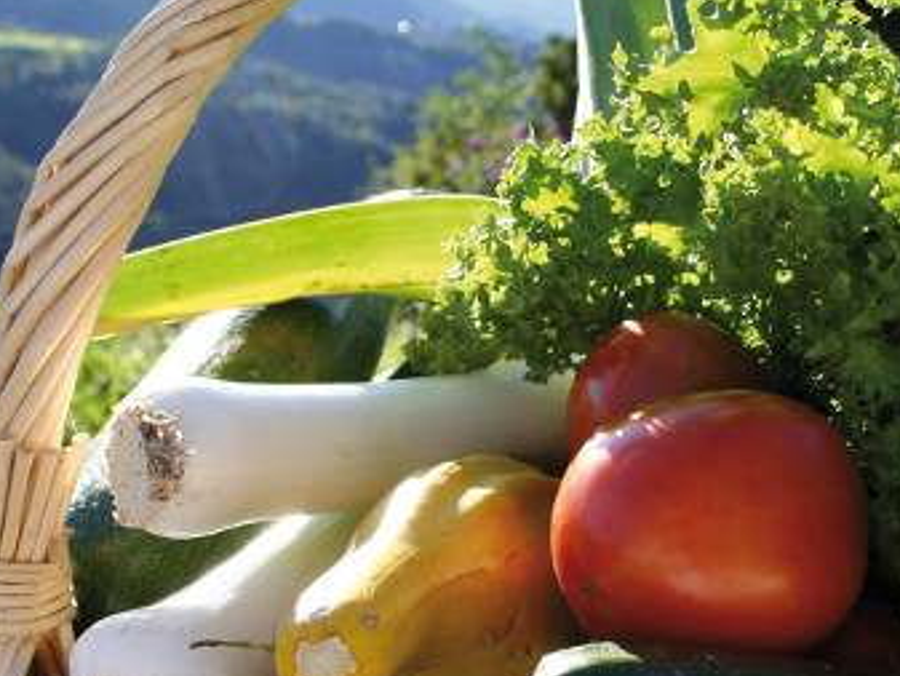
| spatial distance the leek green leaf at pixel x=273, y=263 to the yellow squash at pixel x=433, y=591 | 18 centimetres |
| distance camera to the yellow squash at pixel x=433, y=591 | 53 centimetres |
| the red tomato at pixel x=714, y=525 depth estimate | 49 centimetres |
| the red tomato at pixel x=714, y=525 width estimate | 8 centimetres |
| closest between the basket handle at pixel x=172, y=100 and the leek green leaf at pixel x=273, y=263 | the basket handle |
